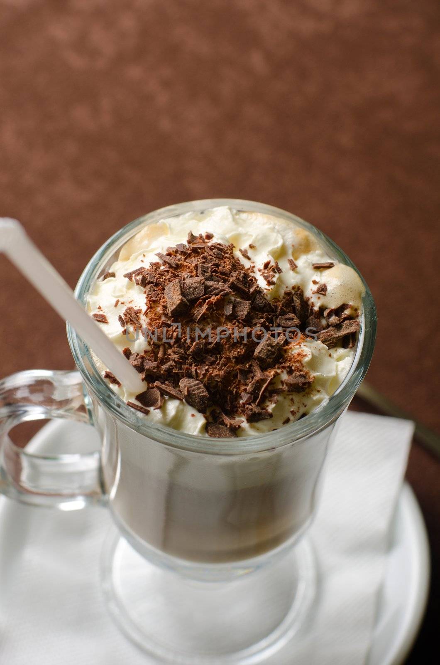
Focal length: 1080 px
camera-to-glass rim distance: 25.5 cm
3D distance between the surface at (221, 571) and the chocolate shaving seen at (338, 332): 8.3 cm
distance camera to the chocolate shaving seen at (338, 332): 27.4 cm
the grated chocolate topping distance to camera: 26.8 cm
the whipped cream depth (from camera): 28.4 cm
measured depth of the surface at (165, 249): 28.4 cm
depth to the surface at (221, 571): 31.1 cm
